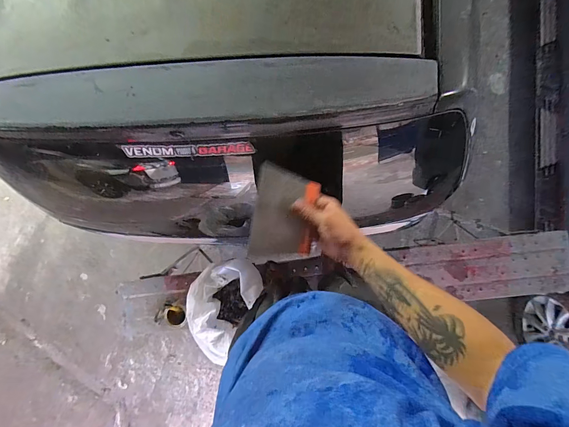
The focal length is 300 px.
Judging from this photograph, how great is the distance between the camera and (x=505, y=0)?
6.831 ft

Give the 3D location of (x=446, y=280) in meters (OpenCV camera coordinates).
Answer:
(0.712, 0.295, 1.331)

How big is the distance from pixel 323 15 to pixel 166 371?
2676 millimetres

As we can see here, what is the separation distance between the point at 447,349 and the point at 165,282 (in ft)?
4.373

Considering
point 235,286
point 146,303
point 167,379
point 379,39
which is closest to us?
point 379,39

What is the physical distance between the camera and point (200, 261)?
2105 mm

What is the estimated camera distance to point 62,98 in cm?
60.2

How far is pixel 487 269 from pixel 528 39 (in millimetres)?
1701

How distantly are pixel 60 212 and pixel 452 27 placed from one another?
206.7 centimetres

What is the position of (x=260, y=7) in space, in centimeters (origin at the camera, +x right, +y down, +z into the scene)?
(-4.8, -40.2, 59.1)

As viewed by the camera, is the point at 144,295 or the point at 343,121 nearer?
the point at 343,121

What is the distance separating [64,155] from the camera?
5.279ft

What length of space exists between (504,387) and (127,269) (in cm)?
272.9

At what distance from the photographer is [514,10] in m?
2.048

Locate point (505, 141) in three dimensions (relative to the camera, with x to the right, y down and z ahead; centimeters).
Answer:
(157.4, -51.2, 215.0)

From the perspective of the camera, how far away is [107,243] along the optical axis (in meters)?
2.407

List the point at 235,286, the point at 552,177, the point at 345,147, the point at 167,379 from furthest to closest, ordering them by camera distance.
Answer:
1. the point at 167,379
2. the point at 552,177
3. the point at 345,147
4. the point at 235,286

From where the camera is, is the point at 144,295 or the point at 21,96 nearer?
the point at 21,96

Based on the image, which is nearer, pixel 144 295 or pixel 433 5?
pixel 433 5

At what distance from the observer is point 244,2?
593 millimetres

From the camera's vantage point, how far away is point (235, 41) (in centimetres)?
60.0

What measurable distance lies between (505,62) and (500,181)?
0.858 meters

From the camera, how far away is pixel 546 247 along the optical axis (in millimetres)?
1282
